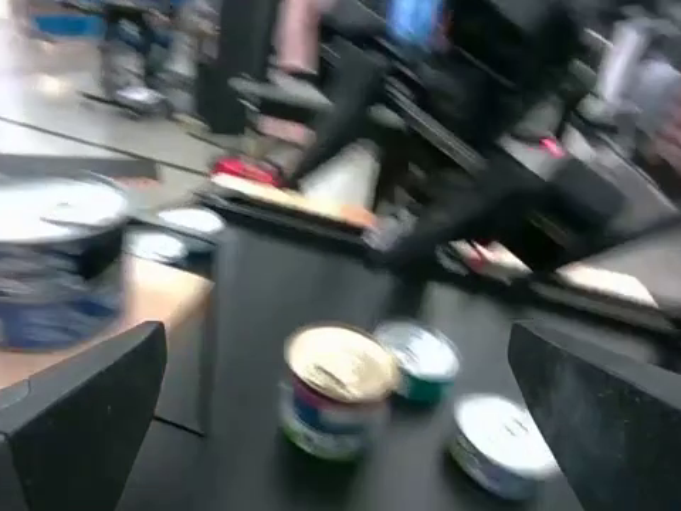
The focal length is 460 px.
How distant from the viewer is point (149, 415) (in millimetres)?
93

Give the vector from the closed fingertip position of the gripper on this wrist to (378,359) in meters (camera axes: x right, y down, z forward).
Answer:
(0.029, 0.065, 0.267)

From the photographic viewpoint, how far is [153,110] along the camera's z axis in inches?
162.88

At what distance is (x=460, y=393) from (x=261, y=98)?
2.553ft

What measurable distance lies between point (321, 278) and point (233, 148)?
3320 mm

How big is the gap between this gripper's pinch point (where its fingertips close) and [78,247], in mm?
154

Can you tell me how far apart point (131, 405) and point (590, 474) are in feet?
0.281

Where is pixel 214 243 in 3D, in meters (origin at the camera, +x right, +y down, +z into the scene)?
(-0.176, -0.017, 0.627)

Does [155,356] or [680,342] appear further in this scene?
[680,342]

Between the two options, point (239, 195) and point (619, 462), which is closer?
point (619, 462)

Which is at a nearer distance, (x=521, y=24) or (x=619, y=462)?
(x=619, y=462)

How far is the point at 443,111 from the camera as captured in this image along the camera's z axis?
24.3 centimetres

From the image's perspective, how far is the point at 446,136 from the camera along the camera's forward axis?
24.4 cm

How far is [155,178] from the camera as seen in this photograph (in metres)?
2.937

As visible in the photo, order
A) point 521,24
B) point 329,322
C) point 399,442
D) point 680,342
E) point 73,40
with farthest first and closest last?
point 73,40
point 680,342
point 329,322
point 399,442
point 521,24

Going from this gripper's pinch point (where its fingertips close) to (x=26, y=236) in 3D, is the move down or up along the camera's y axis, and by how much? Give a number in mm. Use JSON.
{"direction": "up", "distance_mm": 29}

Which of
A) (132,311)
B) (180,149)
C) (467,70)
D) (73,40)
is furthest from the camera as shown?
(73,40)

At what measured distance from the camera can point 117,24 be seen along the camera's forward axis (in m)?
3.956

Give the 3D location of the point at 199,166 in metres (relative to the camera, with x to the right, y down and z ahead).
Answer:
(-1.028, -0.642, 3.252)

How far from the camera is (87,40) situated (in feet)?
17.366

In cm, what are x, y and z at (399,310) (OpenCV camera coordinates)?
(7.2, 6.9, 58.5)

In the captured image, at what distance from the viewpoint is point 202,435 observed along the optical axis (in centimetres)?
36.3

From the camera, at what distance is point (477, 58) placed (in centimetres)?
23.1

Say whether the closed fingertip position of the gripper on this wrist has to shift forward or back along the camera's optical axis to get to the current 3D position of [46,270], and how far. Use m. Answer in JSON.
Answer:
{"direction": "forward", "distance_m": 0.086}

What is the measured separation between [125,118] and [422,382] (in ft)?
13.811

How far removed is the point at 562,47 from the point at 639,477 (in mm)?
179

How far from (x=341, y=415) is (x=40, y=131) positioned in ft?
12.879
